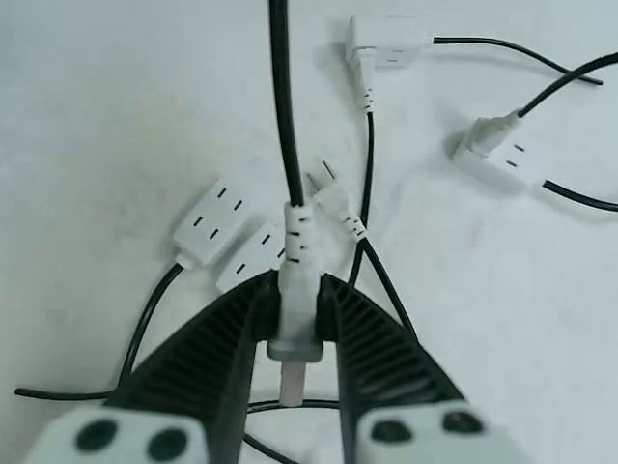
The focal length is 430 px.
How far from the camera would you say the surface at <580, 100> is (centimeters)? 30.4 centimeters
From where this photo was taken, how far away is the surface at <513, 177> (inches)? 10.6 inches
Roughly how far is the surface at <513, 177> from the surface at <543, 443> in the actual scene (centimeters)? 15.5 centimeters
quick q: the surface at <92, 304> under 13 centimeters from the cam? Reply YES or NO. NO
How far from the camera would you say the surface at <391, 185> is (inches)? 11.0 inches
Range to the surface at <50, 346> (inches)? 9.5 inches
